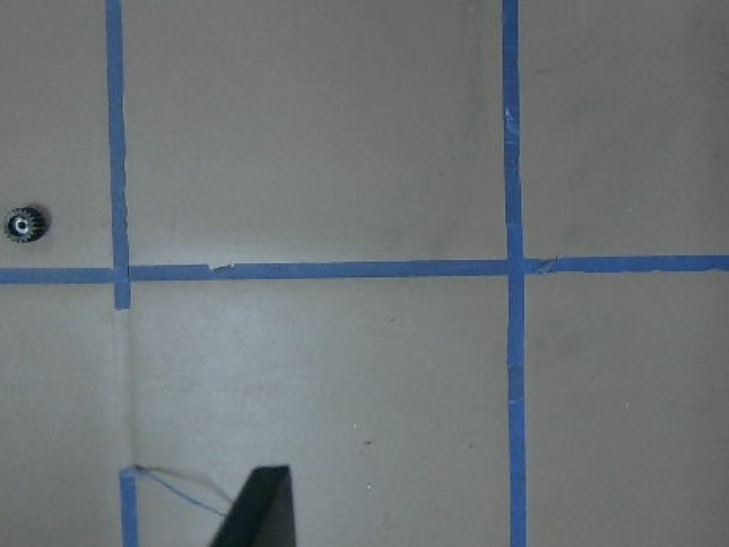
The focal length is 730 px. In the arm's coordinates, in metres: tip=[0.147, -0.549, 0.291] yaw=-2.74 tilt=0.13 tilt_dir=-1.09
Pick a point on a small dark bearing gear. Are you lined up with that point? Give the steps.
Small dark bearing gear: pixel (29, 226)
Spot straight below the gripper: (483, 316)
Offset right in the image: about -0.278 m
Offset up in the image: about 0.063 m
Image right, in the arm's axes = (cos(yaw), sin(yaw)) = (cos(-2.74), sin(-2.74)) = (-0.920, -0.391)
Image up, in the arm's axes = (-sin(yaw), cos(yaw)) = (0.391, -0.920)
Move = offset right * image right + offset up * image up = -0.278 * (-0.920, -0.391) + 0.063 * (0.391, -0.920) = (0.280, 0.051) m
New position = tip + move = (0.147, -0.549) + (0.280, 0.051) = (0.427, -0.498) m
Distance to move = sqrt(0.280^2 + 0.051^2) = 0.285 m
Lined up (within 0.02 m)? 0.285 >= 0.02, so no
